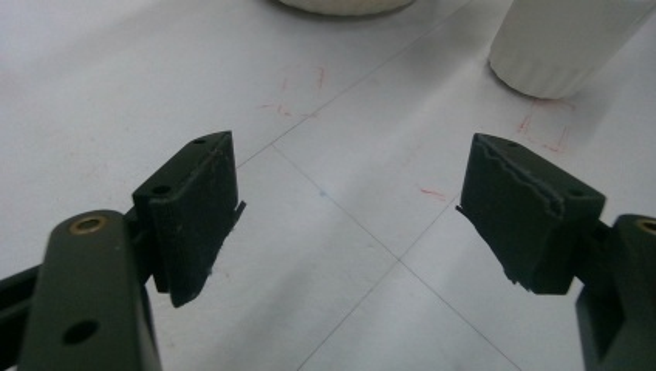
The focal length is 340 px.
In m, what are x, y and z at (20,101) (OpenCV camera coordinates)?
(-0.181, -0.050, 0.196)

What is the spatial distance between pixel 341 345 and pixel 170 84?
18.0cm

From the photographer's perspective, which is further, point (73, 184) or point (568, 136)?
point (568, 136)

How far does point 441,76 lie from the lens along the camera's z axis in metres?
0.221

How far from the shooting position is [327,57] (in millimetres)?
226

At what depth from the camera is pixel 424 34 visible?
0.241 m

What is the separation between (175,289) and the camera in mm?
80

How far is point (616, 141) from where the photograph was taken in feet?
0.646

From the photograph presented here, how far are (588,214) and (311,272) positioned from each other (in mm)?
108

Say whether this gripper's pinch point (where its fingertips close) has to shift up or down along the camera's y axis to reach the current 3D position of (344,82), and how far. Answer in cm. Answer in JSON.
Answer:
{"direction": "up", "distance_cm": 6.1}

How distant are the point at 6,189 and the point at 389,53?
9.10 inches

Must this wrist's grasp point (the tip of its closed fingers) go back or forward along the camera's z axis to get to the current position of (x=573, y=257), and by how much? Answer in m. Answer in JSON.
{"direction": "back", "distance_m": 0.030}

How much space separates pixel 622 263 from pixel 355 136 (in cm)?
14.3

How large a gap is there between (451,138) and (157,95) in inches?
7.01

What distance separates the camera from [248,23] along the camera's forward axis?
0.242 m

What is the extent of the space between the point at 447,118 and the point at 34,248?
22.4cm

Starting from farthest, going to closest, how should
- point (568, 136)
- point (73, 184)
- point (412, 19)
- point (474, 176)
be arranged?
point (412, 19)
point (568, 136)
point (73, 184)
point (474, 176)

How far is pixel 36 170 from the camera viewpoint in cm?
17.3

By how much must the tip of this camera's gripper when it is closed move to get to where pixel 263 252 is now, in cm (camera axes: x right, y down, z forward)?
(-3.5, 3.6, 4.9)

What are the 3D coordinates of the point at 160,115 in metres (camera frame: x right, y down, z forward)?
(-0.098, -0.041, 0.196)

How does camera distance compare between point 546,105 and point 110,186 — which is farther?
point 546,105

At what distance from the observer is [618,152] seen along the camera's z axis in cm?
19.3

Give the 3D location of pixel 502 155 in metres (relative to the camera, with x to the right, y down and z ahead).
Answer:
(0.048, -0.008, 0.092)

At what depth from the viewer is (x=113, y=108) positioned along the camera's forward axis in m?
0.196

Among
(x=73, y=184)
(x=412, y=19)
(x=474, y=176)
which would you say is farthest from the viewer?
(x=412, y=19)

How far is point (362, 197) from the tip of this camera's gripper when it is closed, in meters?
0.068

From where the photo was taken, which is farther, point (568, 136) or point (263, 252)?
point (568, 136)
